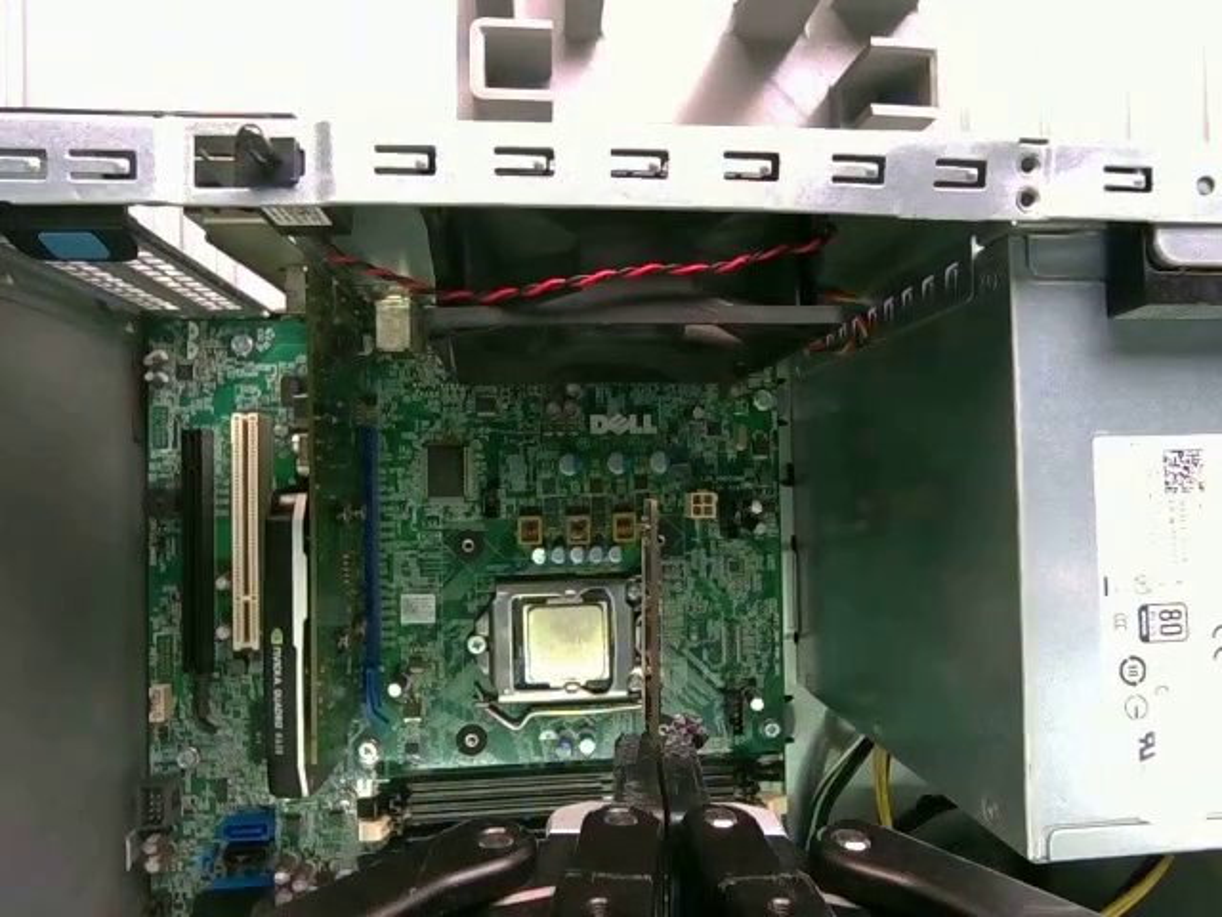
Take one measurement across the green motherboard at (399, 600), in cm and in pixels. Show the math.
Actual size ~ 24.3 cm
Endpoints: (149, 600), (779, 600)
Apparent size = 779 - 149 = 630 px
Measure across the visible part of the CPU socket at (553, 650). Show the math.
Actual size ~ 4.8 cm
Endpoints: (551, 579), (555, 703)
Apparent size = sqrt((555 - 551)**2 + (703 - 579)**2) = 124 px
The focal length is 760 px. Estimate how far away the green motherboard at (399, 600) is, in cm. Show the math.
Depth = focal length * actual size / apparent size = 760 * 24.3 / 630 = 29.3 cm
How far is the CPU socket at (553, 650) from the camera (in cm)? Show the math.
Depth = focal length * actual size / apparent size = 760 * 4.8 / 124 = 29.4 cm
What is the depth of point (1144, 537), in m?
0.169
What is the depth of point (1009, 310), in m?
0.169
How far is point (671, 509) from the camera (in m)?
0.303
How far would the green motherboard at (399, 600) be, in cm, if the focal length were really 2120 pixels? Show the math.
Depth = focal length * actual size / apparent size = 2120 * 24.3 / 630 = 81.8 cm
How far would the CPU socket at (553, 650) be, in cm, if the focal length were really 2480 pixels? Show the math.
Depth = focal length * actual size / apparent size = 2480 * 4.8 / 124 = 96.0 cm
